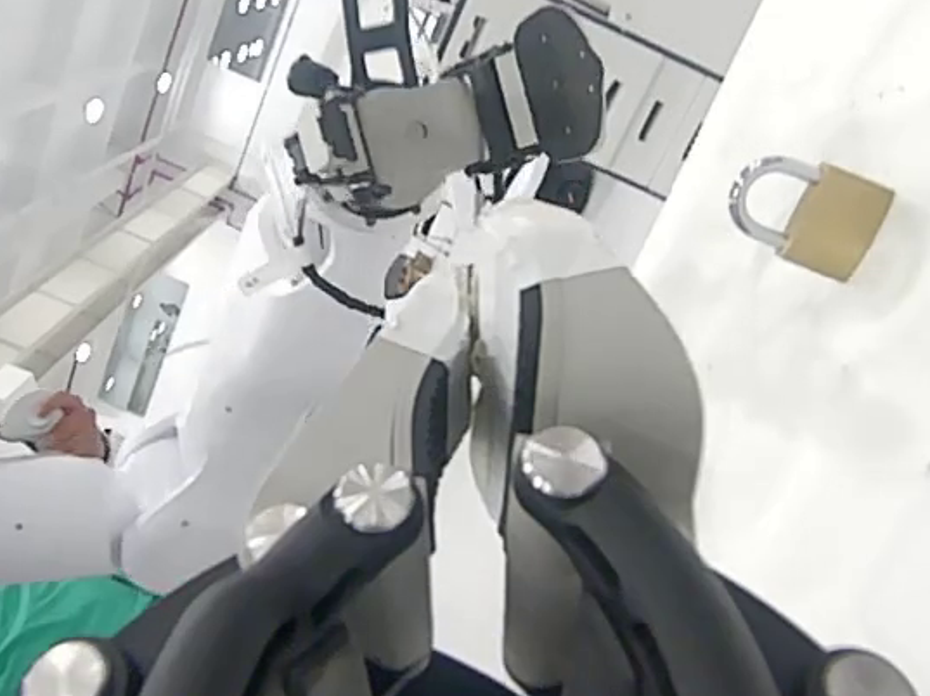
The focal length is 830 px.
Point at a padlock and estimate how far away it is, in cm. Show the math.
Location: (833, 225)
Edge pixels: (785, 259), (825, 165)
Apparent size = √((825 - 785)² + (259 - 165)²) = 102 px
Real size ≈ 4.2 cm
Distance = focal length × real size / apparent size = 830 × 4.2 / 102 = 34.2 cm
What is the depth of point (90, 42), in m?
5.725
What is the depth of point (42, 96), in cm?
536.2
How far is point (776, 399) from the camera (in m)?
0.365
